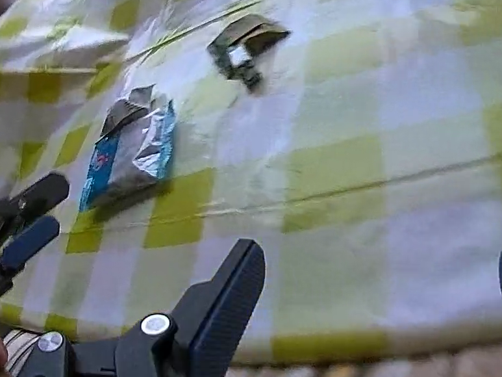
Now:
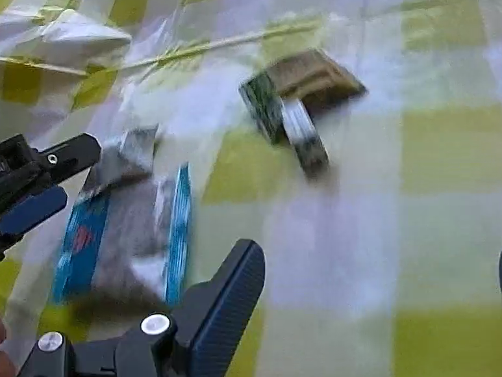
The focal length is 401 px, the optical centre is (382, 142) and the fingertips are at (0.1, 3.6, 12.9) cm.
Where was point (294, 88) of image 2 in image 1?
[239, 39]
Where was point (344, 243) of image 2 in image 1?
[270, 123]
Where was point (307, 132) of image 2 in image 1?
[245, 62]
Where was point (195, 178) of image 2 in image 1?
[177, 107]
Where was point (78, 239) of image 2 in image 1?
[99, 163]
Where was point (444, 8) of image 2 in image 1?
out of view
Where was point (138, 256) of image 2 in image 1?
[139, 158]
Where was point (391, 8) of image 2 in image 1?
out of view
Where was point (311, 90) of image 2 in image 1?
[250, 38]
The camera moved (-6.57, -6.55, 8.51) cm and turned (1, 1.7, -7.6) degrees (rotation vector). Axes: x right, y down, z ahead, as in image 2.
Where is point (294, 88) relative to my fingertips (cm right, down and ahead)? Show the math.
Match in image 1: (239, 39)
Lens distortion: too large to triangulate
Depth by eye ≈ 23.1 cm
Right of the camera ≈ -5.2 cm
Down from the camera ≈ -3.2 cm
Offset = (right, down, depth) - fingertips = (-5.2, -3.2, 23.1) - (0.1, 3.6, 12.9) = (-5.3, -6.8, 10.2) cm
Between the fingers? no
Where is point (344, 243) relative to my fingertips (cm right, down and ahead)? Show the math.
Match in image 1: (270, 123)
Lens distortion: small
Corrected for the turn = (270, 123) rotated by (-1, -1.7, 7.6) degrees = (260, 114)
Parallax in y = 114 - 243 = -129 px
Pixels from centre = 114 - 142 = -28 px
Depth = (focal length × move down - pixels from centre × move ahead) / parallax = (401 × (-6.55) - (-28) × 8.51) / (-129) = (-2626.55 - (-238.28)) / (-129) = -2388.27 / (-129) = 18.5 cm
Right of the camera = (x - centre x) × depth / focal length = (344 - 382) × 18.5 / 401 = -1.8 cm
Down from the camera = (y - centre y) × depth / focal length = (243 - 142) × 18.5 / 401 = 4.7 cm
Offset = (right, down, depth) - fingertips = (-1.8, 4.7, 18.5) - (0.1, 3.6, 12.9) = (-1.9, 1.1, 5.6) cm
Between the fingers? no
